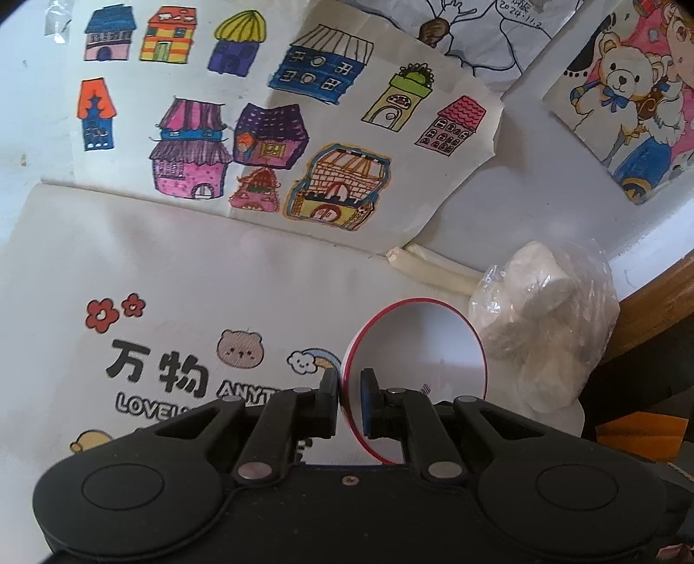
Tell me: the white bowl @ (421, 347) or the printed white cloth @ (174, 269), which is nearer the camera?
The white bowl is the nearer one.

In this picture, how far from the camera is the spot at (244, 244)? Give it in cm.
The camera is 30.4cm from the spot at (244, 244).

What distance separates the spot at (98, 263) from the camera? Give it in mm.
Close to 227mm.

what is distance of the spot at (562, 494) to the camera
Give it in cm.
Maybe 4.4cm.

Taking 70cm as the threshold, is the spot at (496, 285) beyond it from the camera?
No

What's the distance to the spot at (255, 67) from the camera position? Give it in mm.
I'd say 181mm.

